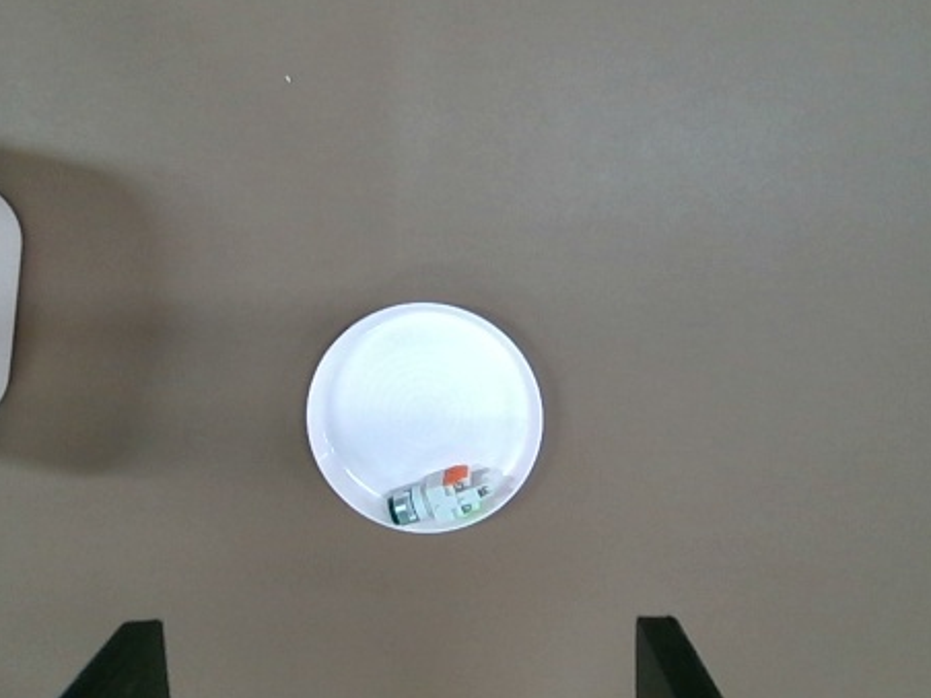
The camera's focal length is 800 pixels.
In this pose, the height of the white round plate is 1.6 cm.
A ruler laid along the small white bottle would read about 8.6 cm.
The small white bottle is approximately 4.0 cm in width.
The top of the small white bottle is 2.8 cm above the table.
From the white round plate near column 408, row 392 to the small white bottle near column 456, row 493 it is 8.7 cm.
